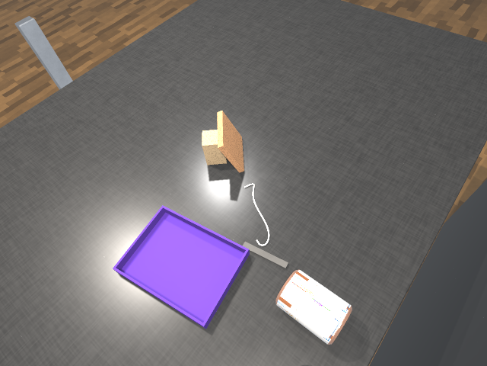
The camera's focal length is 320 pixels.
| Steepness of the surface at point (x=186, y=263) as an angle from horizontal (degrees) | 0 |
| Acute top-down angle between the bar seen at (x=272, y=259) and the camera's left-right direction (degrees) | 29 |
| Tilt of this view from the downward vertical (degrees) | 34 |
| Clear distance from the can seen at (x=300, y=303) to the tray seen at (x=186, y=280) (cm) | 9.1 |
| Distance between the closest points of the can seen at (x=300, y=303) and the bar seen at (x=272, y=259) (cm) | 2.9 |
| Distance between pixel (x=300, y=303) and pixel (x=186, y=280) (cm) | 22.9 |
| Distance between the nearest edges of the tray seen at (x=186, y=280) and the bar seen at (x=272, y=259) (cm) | 0.5 |
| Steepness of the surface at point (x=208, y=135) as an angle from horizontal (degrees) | 0 |
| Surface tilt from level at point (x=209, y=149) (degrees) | 89 |
